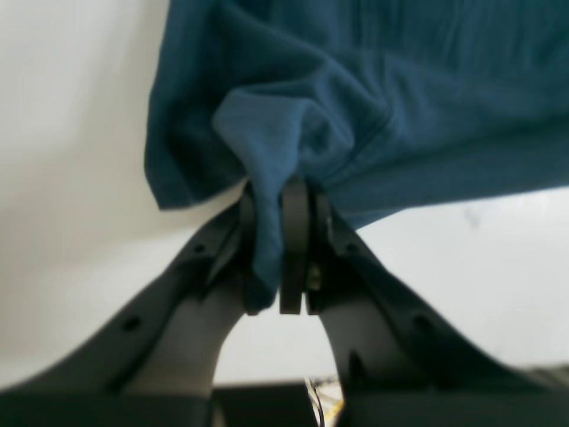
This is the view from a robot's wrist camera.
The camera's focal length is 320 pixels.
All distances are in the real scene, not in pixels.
The Euclidean distance from pixel (248, 350) to pixel (21, 314) measures 13 cm.
The distance between the camera and pixel (21, 314) comes out to 17 cm.
The 3D distance between pixel (377, 181) and pixel (526, 216) comes to 11 cm.
